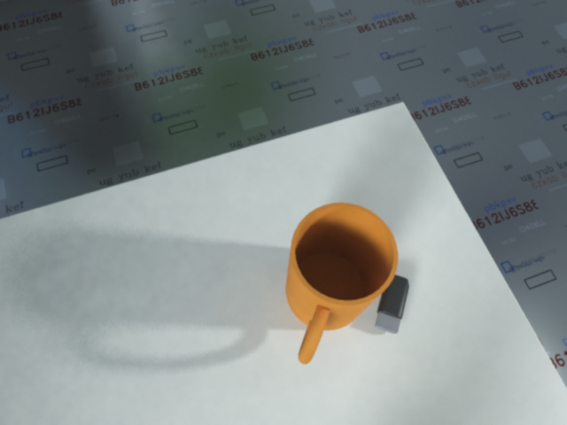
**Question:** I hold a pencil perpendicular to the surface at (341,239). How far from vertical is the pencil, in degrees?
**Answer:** 90°

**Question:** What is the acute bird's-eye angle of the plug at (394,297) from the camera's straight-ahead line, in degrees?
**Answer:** 16°

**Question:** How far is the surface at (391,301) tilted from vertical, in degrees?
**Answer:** 88°

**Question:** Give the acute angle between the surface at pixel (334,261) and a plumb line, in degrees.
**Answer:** 90°

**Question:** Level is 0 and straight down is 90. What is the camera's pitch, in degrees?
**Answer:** 66°

